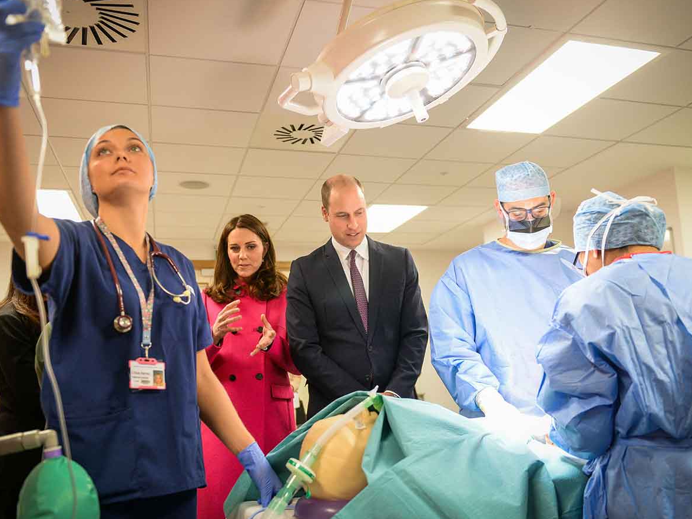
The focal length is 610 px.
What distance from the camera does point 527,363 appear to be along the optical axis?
6.66ft

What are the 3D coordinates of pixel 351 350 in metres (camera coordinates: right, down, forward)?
(0.02, 0.32, 2.16)

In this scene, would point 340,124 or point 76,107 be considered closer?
point 340,124

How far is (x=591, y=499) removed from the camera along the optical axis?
135 cm

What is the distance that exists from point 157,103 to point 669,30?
309 centimetres

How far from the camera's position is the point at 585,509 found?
135 cm

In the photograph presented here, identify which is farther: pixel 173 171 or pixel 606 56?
pixel 173 171

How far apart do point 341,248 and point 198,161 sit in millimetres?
3087

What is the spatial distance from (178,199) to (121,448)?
527 centimetres

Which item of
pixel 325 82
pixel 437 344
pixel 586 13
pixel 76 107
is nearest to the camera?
pixel 325 82

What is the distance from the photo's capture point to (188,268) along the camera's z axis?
143cm

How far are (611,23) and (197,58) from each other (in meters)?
2.26

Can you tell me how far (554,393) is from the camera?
4.72 feet

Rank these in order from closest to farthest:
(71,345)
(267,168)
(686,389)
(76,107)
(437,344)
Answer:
1. (71,345)
2. (686,389)
3. (437,344)
4. (76,107)
5. (267,168)

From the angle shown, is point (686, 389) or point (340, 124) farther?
point (340, 124)

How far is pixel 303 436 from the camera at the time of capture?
1.50 meters

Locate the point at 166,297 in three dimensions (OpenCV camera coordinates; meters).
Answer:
(-0.37, 0.08, 1.27)

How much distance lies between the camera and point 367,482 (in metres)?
1.31

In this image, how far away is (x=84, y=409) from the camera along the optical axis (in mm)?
1099

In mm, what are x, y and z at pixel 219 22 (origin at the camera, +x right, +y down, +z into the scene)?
(-636, -1190, 3081)

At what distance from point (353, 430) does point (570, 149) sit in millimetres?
4397

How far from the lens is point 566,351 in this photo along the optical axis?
55.0 inches

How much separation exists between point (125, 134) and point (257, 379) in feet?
3.88
